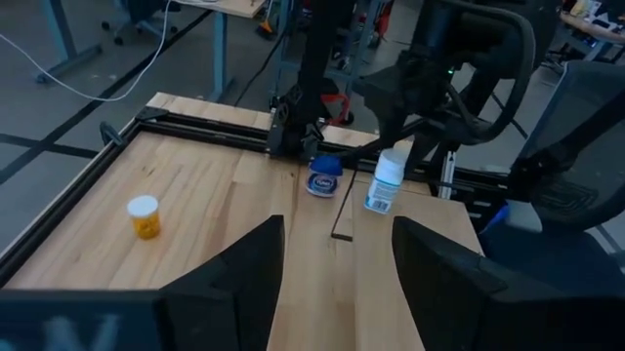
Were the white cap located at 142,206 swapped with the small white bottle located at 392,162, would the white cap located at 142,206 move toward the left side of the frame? No
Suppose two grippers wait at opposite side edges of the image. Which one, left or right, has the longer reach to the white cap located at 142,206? Right
